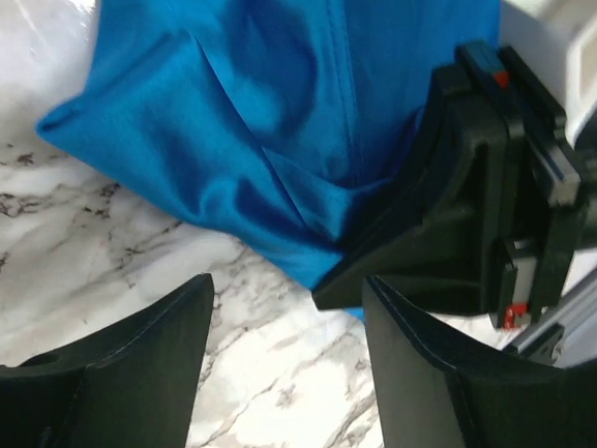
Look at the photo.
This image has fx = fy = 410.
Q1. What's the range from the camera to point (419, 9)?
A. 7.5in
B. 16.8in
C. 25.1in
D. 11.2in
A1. A

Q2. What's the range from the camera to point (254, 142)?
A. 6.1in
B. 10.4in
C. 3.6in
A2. A

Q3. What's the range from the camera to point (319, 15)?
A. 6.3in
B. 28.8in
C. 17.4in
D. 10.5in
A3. A

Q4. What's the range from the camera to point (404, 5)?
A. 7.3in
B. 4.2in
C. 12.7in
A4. A

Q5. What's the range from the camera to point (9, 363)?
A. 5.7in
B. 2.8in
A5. A

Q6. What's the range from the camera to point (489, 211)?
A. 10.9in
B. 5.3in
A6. B

